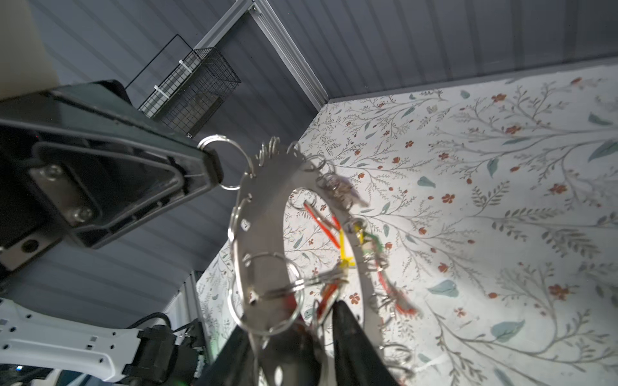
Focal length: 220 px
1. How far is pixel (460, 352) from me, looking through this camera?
I'd estimate 23.1 centimetres.
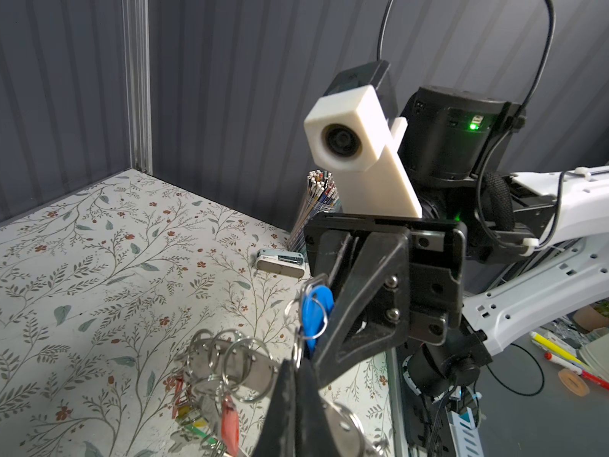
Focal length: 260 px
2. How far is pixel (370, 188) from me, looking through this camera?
I'd estimate 16.3 centimetres.
